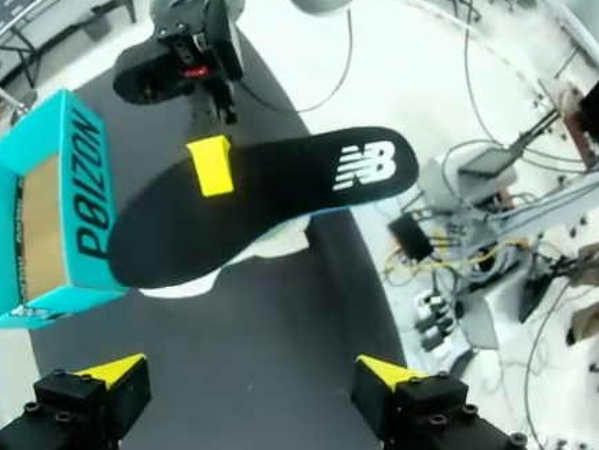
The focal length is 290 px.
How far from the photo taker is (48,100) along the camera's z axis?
1.221ft

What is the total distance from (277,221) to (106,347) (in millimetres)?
439

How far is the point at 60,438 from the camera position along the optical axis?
0.112ft

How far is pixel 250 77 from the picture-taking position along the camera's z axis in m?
0.56

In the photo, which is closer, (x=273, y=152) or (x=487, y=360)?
(x=273, y=152)

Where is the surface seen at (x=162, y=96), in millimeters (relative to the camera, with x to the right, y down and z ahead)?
(-119, -121, 224)

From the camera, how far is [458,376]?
1084 mm

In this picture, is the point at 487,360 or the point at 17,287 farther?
the point at 487,360

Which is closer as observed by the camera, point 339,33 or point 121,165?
point 121,165

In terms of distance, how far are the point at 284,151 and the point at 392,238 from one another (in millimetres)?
1032

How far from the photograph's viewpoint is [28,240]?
0.43 m

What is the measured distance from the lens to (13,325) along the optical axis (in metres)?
0.30

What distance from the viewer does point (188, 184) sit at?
0.662 feet

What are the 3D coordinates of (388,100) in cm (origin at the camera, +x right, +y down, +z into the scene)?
(52.4, -70.5, 149.3)

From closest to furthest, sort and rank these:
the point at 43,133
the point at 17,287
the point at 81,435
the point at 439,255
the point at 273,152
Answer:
1. the point at 81,435
2. the point at 273,152
3. the point at 17,287
4. the point at 43,133
5. the point at 439,255

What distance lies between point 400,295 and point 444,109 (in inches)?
46.16

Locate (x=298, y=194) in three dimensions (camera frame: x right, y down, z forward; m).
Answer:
(-0.001, -0.021, 0.202)

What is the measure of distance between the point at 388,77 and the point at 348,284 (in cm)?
156.3

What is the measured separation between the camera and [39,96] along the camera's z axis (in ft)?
5.13

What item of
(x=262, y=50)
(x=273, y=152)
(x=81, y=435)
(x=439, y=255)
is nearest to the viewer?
(x=81, y=435)

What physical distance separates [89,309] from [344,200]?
49.4 centimetres

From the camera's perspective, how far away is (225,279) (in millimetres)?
441

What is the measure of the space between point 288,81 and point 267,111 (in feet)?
3.79
